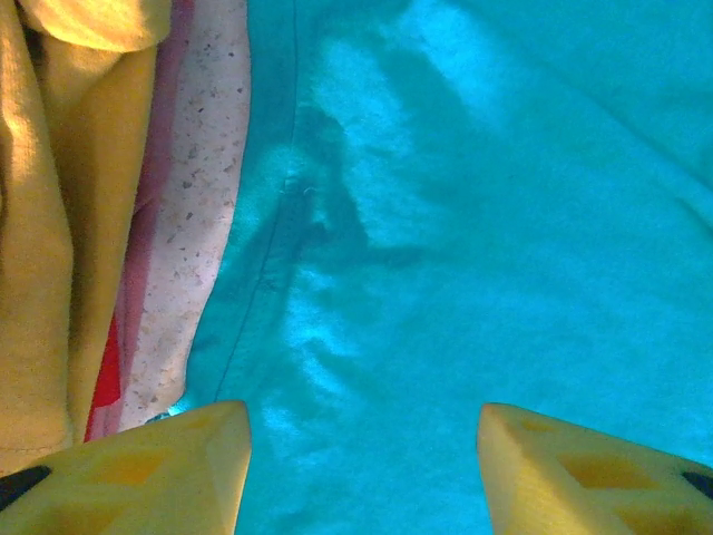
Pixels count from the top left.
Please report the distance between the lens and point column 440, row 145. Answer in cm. 16.1 cm.
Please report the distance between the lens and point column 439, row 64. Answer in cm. 15.8 cm.
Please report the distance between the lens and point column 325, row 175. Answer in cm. 15.9 cm.
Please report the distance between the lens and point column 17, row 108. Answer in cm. 9.7 cm.
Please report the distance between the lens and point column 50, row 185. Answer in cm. 10.6 cm.
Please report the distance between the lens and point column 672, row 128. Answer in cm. 16.4 cm.
